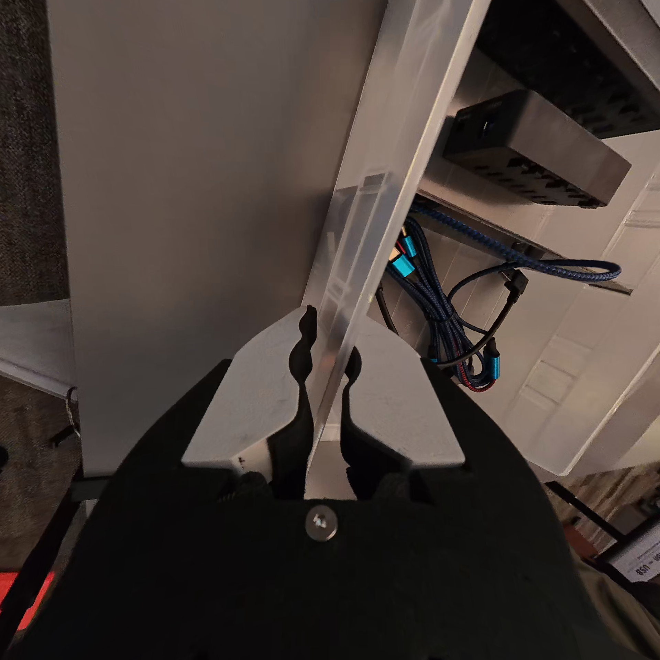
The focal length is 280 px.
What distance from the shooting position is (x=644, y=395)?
1.469 ft

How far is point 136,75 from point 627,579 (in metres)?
1.262

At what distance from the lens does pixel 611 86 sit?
148mm

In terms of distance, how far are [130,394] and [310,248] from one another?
14.8 cm

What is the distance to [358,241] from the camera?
109mm

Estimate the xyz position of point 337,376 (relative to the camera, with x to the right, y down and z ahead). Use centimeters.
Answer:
(0.3, 1.9, 11.1)

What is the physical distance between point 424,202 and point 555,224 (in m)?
0.122

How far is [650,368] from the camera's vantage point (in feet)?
1.364

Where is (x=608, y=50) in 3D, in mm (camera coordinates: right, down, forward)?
(132, -132, 131)

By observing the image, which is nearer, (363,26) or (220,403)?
(220,403)

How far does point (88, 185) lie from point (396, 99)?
144mm

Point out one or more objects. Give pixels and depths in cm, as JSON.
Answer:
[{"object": "label card", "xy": [639, 571], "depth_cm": 70.6}]

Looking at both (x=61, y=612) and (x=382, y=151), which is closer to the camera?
(x=61, y=612)

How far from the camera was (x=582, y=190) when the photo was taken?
15.6cm

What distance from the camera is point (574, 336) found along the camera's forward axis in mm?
243

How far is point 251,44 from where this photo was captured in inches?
5.13

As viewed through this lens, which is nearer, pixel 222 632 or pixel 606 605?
pixel 222 632

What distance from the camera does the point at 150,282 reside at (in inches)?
6.14
